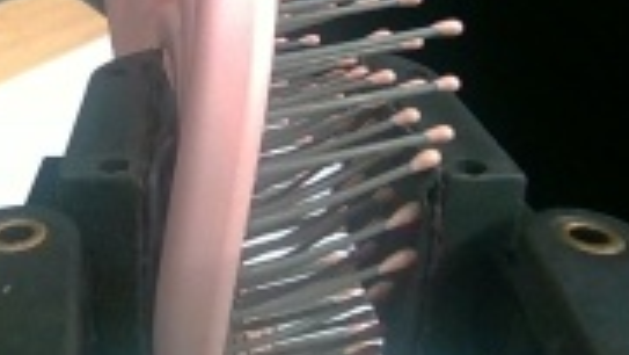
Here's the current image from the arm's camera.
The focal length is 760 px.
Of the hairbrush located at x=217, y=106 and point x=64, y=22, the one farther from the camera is point x=64, y=22.
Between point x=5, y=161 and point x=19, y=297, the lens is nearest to point x=19, y=297.
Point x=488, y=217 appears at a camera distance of 8 cm.
